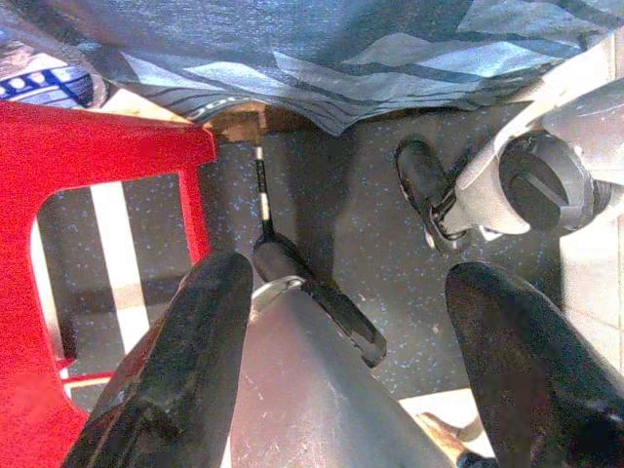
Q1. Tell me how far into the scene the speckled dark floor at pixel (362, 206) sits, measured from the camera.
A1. 66.3 centimeters

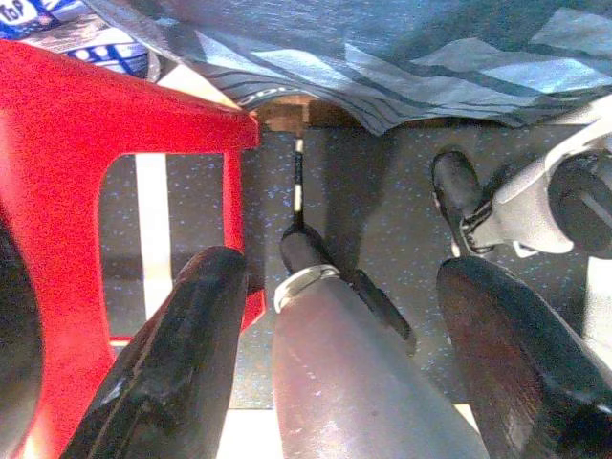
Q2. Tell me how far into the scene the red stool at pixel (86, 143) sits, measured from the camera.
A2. 24.2 centimeters

